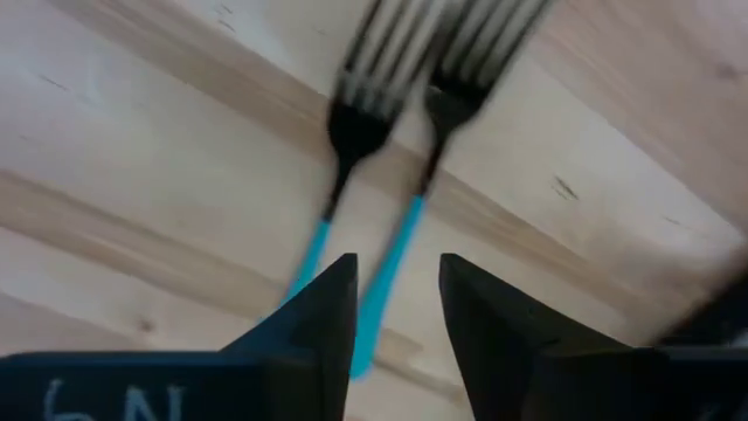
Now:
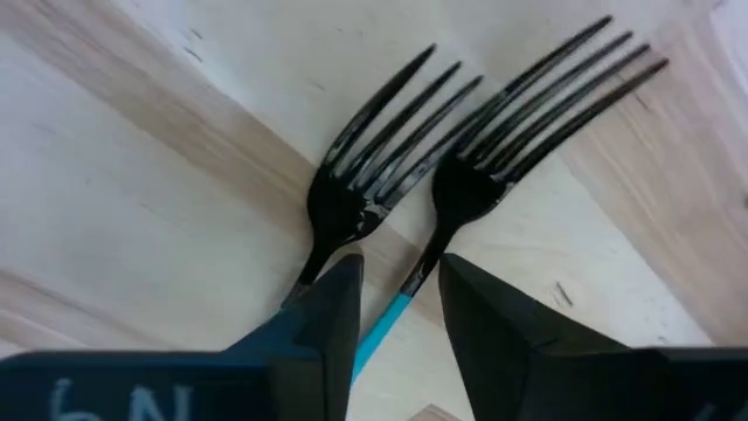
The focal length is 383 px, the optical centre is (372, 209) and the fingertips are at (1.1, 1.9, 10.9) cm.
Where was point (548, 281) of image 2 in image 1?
[548, 176]
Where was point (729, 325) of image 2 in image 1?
[733, 195]
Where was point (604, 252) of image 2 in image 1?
[591, 138]
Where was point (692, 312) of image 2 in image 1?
[689, 185]
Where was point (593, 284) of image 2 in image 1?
[590, 173]
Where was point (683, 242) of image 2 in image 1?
[662, 114]
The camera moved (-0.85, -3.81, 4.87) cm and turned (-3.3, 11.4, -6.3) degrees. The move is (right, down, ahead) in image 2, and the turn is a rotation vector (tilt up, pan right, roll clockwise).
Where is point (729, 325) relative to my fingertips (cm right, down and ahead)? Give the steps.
In image 1: (733, 195)
Lens distortion: small
Without the rotation = (733, 195) rotated by (3.3, -11.4, 6.3) degrees = (611, 207)
Shift in x = 611 - 729 = -118 px
Pixels from centre = 611 - 372 = 239 px
Depth = (focal length * move right - pixels from centre * move ahead) / shift = (383 * (-0.85) - 239 * 4.87) / (-118) = (-325.55 - 1163.93) / (-118) = -1489.48 / (-118) = 12.6 cm
Right of the camera: about 11.9 cm
Down from the camera: about 3.9 cm
From the fingertips = (right, down, depth) - fingertips = (11.9, 3.9, 12.6) - (1.1, 1.9, 10.9) = (10.8, 2.0, 1.7) cm
Would the fingertips close on that exact spot? no
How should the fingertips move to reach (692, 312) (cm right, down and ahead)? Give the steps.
In image 1: (689, 185)
Lens distortion: small
Without the rotation = (689, 185) rotated by (3.3, -11.4, 6.3) degrees = (580, 194)
Shift in y = 194 - 312 = -118 px
Pixels from centre = 194 - 209 = -15 px
Depth = (focal length * move down - pixels from centre * move ahead) / shift = (383 * (-3.81) - (-15) * 4.87) / (-118) = (-1459.23 - (-73.05)) / (-118) = -1386.18 / (-118) = 11.7 cm
Right of the camera = (x - centre x) * depth / focal length = (692 - 372) * 11.7 / 383 = 9.8 cm
Down from the camera = (y - centre y) * depth / focal length = (312 - 209) * 11.7 / 383 = 3.1 cm
From the fingertips = (right, down, depth) - fingertips = (9.8, 3.1, 11.7) - (1.1, 1.9, 10.9) = (8.7, 1.2, 0.8) cm
Would the fingertips close on that exact spot? no
